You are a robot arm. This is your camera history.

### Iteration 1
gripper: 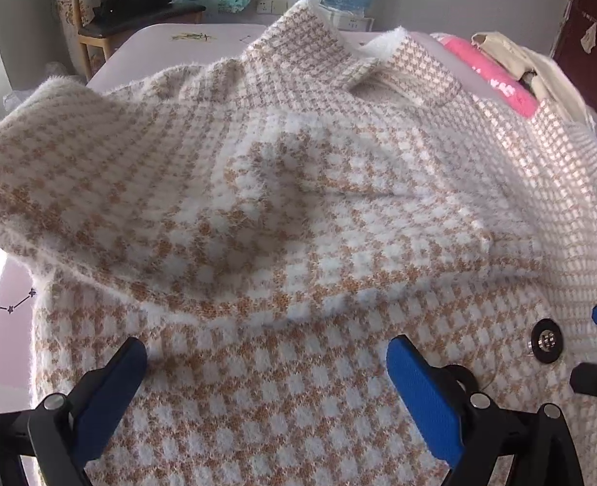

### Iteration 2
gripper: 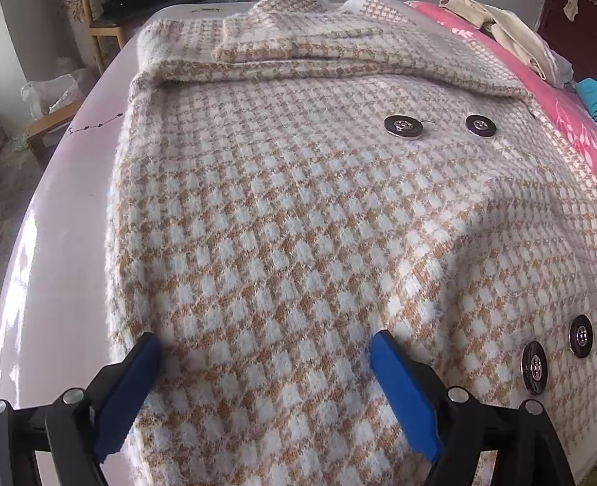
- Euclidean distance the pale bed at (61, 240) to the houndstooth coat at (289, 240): 0.134 meters.
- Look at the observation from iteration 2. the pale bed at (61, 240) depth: 0.135 meters.
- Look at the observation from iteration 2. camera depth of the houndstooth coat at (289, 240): 0.138 meters.
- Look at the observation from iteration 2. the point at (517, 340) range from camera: 0.114 meters.
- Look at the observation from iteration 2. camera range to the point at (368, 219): 0.148 meters.
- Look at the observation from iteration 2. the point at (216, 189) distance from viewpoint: 0.149 meters.
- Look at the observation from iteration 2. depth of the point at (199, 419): 0.092 meters.
